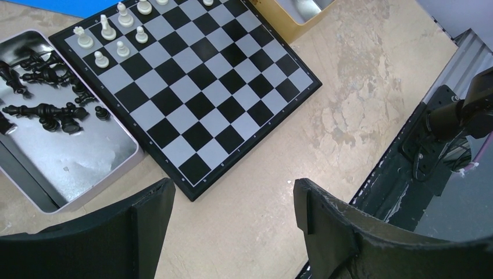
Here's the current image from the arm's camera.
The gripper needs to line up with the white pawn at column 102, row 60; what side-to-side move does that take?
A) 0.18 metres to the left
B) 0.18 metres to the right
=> A) 0.18 metres to the left
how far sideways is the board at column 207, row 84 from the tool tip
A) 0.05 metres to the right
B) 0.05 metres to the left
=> B) 0.05 metres to the left
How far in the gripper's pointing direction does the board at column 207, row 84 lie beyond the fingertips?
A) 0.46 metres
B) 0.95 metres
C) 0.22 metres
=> C) 0.22 metres
